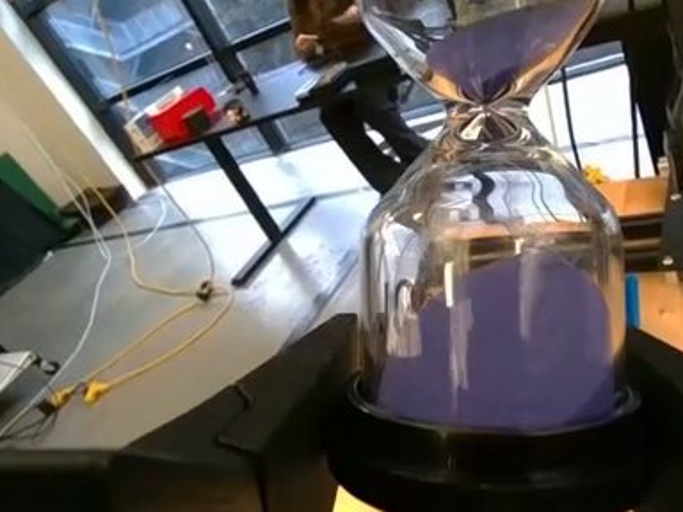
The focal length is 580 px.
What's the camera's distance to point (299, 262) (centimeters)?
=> Point (299, 262) has a depth from the camera of 290.5 cm.
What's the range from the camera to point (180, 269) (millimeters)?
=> Measured from the camera, point (180, 269) is 3539 mm away.
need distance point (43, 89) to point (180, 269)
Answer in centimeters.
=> Measured in 3D, the distance from point (43, 89) to point (180, 269) is 235.1 cm.
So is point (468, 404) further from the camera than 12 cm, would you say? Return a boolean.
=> false
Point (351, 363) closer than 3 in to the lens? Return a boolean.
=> false
